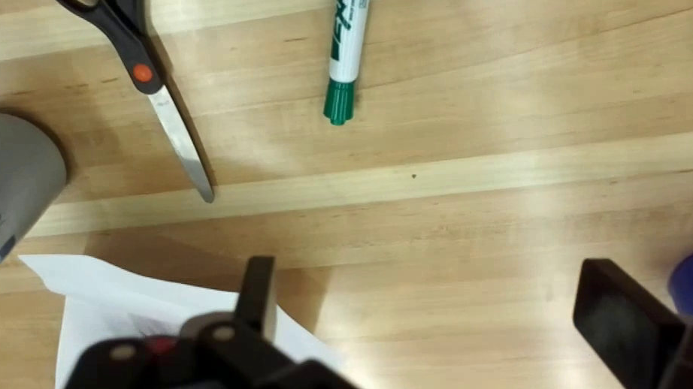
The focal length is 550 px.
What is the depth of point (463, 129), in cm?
34.1
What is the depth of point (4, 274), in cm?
44.7
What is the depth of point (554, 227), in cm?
37.8
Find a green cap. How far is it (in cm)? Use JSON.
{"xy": [340, 93], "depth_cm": 31.7}
